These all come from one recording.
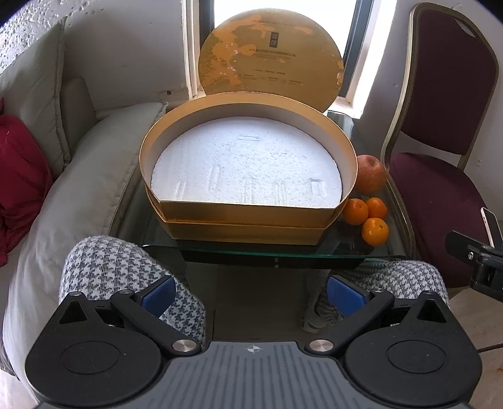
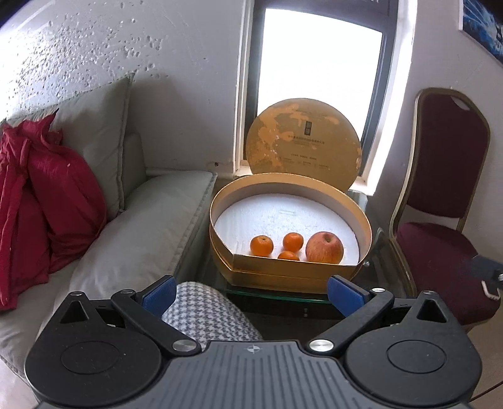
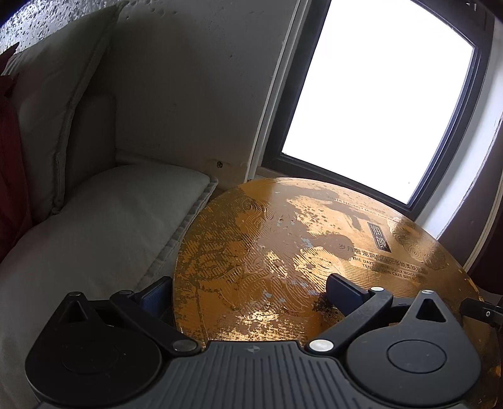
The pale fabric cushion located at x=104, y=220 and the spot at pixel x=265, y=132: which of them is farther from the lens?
spot at pixel x=265, y=132
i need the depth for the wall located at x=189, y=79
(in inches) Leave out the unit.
15.6
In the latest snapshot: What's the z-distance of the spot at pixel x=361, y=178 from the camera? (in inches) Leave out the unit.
23.0
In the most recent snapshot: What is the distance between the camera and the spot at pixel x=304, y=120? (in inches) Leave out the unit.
20.9
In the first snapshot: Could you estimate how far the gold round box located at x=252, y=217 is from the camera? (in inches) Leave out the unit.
11.6
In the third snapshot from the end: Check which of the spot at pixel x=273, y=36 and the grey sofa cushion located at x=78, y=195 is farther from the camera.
spot at pixel x=273, y=36
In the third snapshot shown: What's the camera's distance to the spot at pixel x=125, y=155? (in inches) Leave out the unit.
19.5
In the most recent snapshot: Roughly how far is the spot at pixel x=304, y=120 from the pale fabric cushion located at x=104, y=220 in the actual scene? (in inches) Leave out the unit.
19.1
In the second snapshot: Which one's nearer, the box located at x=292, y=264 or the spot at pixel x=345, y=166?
box located at x=292, y=264
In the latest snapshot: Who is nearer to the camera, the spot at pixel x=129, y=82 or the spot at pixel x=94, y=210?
spot at pixel x=94, y=210
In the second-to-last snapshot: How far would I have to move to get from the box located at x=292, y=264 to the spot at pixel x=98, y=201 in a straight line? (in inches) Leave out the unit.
21.6
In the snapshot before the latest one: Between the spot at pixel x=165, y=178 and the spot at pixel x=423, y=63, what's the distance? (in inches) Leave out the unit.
35.2
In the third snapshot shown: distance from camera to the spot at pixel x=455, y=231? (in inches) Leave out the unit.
16.7
